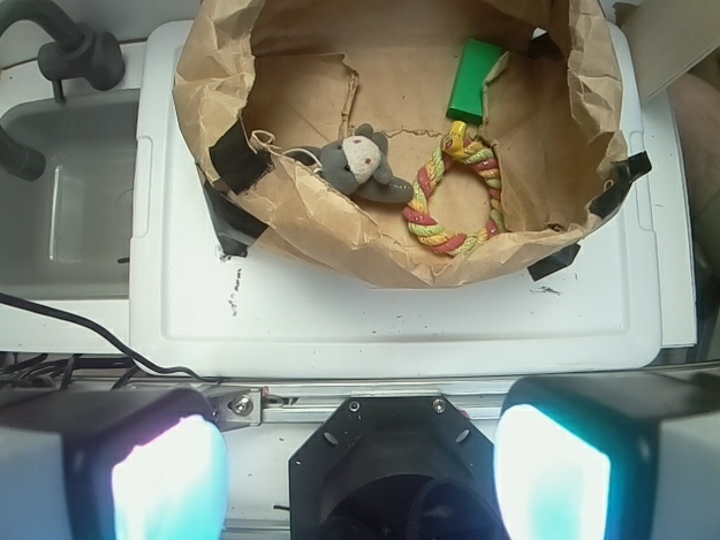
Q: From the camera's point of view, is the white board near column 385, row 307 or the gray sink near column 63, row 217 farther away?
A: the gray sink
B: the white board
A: A: the gray sink
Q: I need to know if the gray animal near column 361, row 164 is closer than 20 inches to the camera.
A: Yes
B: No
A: A: Yes
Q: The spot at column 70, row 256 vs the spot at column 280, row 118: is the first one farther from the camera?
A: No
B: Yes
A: B: Yes
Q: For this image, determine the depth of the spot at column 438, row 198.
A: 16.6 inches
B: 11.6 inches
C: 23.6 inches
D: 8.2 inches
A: B: 11.6 inches
